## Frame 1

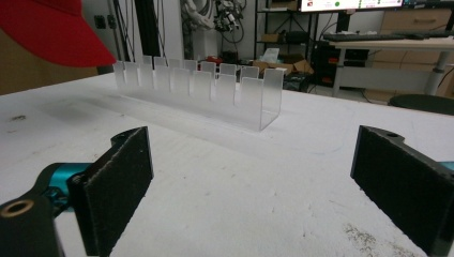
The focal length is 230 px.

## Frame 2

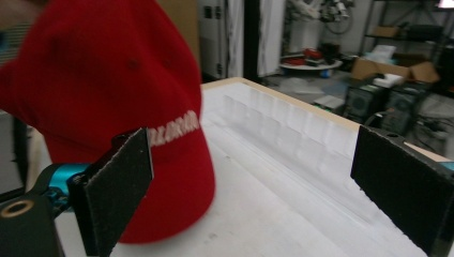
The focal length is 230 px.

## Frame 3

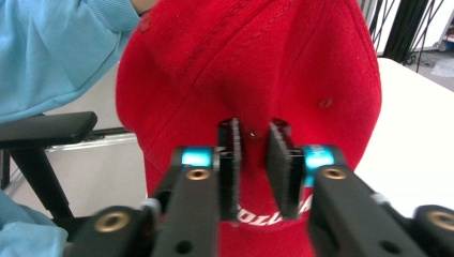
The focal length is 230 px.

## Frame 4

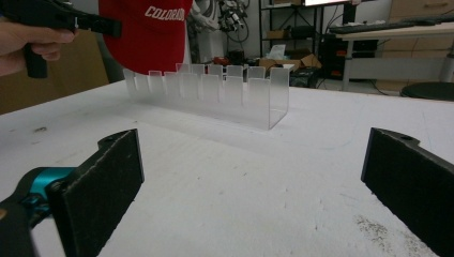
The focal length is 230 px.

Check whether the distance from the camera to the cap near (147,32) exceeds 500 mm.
Nope.
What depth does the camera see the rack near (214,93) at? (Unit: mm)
Around 329 mm.
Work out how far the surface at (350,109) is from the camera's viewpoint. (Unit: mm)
Around 336 mm.
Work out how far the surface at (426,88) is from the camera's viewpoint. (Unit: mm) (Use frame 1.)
Around 1506 mm.
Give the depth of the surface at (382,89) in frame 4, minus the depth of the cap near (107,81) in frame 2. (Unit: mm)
2076 mm.
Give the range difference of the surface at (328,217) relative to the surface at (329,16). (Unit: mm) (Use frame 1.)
Around -2541 mm.
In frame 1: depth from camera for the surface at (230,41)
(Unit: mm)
Around 3487 mm.
